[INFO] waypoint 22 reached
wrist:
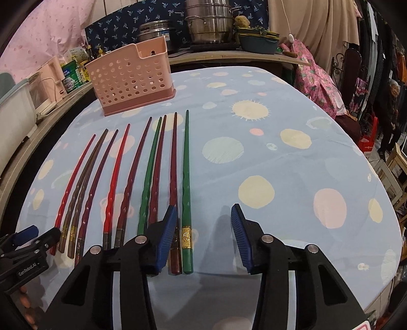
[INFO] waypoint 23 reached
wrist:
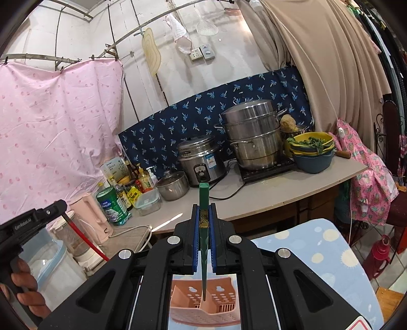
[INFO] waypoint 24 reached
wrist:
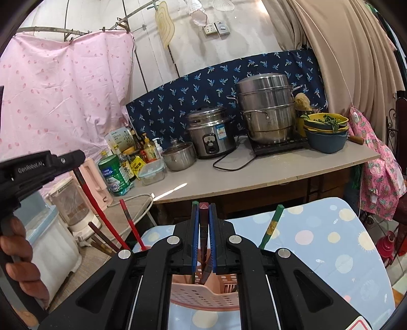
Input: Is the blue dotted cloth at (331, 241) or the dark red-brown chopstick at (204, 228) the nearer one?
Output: dark red-brown chopstick
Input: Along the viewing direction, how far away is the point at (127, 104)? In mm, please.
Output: 1059
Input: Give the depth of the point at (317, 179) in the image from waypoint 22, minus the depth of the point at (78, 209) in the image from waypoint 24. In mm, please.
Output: -401
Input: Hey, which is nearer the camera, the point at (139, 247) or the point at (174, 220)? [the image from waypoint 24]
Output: point at (139, 247)
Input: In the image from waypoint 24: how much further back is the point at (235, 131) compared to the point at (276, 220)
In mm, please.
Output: 903
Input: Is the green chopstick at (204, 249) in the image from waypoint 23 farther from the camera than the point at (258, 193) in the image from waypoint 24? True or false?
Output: False
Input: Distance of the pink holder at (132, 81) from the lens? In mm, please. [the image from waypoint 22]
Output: 267
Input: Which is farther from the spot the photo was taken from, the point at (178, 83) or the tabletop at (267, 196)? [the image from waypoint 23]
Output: point at (178, 83)
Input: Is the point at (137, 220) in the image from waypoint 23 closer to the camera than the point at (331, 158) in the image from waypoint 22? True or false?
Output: False
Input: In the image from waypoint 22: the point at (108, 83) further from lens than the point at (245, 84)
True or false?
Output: False
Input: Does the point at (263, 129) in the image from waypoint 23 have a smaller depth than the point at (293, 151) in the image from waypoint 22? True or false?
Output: False
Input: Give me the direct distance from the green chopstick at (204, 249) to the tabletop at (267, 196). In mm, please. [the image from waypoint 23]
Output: 559
